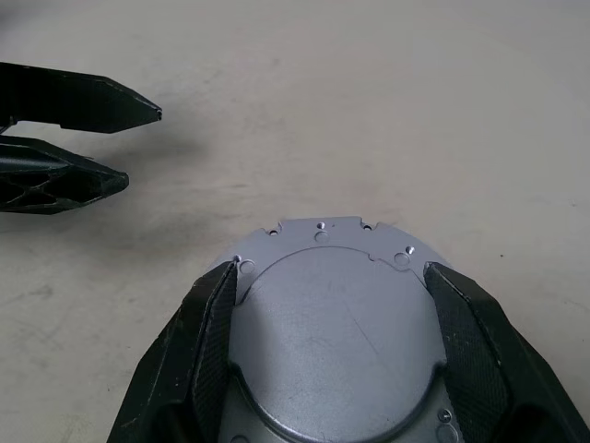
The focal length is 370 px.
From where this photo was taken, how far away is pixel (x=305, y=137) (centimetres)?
Around 18.6 centimetres.
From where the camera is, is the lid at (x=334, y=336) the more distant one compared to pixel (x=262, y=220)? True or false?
False.
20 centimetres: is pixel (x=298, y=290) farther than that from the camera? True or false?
False.
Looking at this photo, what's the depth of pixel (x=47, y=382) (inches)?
Around 4.4 inches.
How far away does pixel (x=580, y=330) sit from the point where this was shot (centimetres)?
Around 11.0 centimetres.
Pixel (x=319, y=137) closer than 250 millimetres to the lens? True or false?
True.
